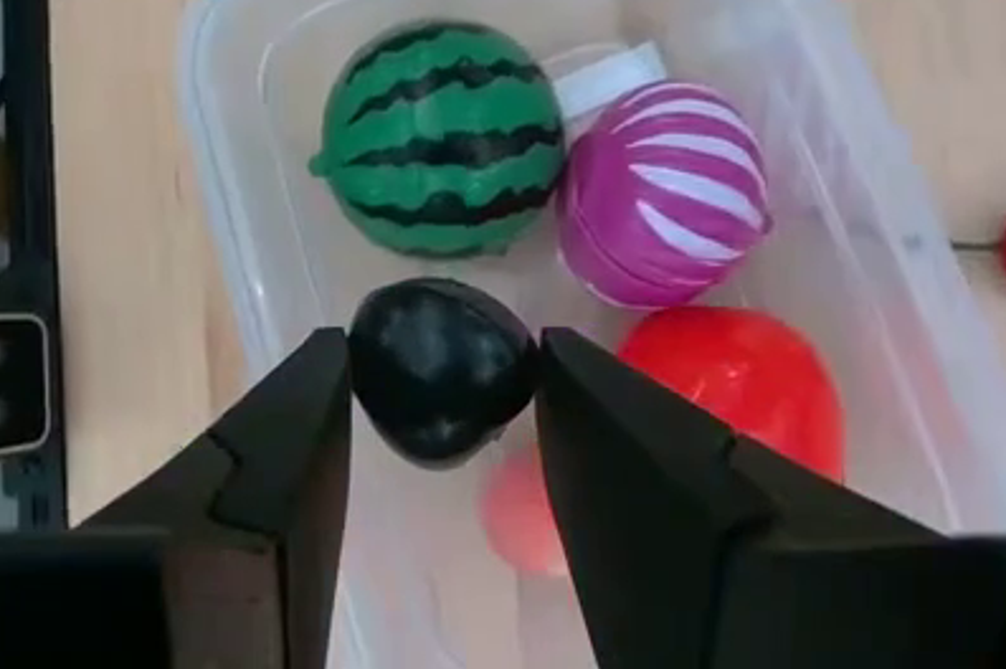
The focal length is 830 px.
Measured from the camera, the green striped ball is 18.4 centimeters away.
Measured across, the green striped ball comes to 5.8 centimeters.
